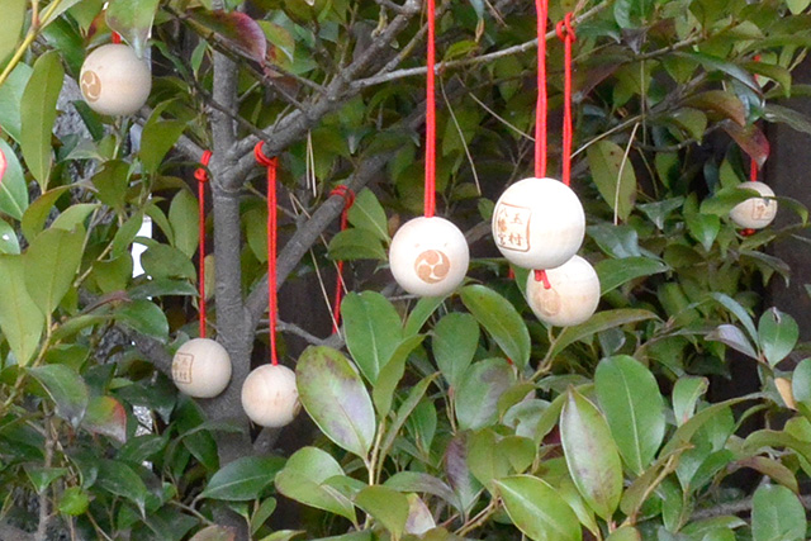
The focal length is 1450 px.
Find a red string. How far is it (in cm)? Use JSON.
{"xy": [271, 242], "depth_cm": 78.6}
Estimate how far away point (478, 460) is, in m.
0.645
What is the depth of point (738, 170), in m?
0.969
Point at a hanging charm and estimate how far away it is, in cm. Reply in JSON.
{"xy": [273, 376], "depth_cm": 77.1}
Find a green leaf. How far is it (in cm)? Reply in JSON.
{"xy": [41, 114], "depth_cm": 65.2}
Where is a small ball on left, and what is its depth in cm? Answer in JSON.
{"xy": [114, 80], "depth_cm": 68.3}
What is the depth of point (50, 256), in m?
0.622
